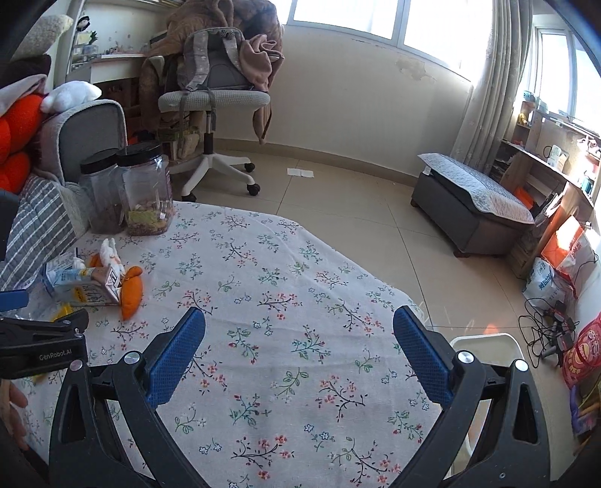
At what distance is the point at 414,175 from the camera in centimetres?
164.9

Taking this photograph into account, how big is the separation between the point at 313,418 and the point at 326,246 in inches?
12.79

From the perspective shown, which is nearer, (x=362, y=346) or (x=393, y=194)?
(x=362, y=346)

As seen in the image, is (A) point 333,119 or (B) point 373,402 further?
(A) point 333,119

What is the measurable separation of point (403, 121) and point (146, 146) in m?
1.684

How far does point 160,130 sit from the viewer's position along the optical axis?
1199 millimetres

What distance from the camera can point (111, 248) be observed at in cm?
28.5

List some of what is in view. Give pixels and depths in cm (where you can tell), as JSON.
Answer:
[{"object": "office chair", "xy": [241, 99], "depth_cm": 76.5}, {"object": "bench", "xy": [473, 202], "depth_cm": 78.3}, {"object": "white bin", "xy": [488, 343], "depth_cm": 30.0}, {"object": "carton", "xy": [84, 287]}]

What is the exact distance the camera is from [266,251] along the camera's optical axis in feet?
1.288

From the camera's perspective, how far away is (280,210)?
104.0cm

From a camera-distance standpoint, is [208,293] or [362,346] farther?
[208,293]

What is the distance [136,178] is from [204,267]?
0.654 ft

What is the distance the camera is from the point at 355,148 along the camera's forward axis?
161.0cm

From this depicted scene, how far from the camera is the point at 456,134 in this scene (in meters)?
1.362

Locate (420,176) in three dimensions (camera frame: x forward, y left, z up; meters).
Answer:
(1.247, -0.733, 0.426)

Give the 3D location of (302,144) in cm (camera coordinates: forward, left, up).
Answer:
(164.2, -1.6, 76.4)

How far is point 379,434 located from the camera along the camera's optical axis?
0.173 metres

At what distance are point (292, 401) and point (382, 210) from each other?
1168mm
